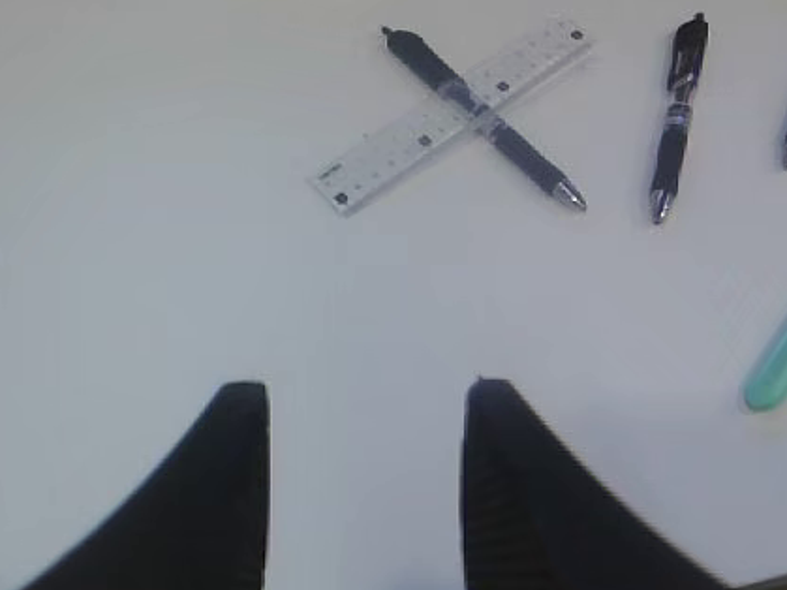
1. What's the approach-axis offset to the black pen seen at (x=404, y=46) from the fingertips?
37.3 cm.
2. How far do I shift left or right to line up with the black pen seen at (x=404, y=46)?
Right: 2.4 cm.
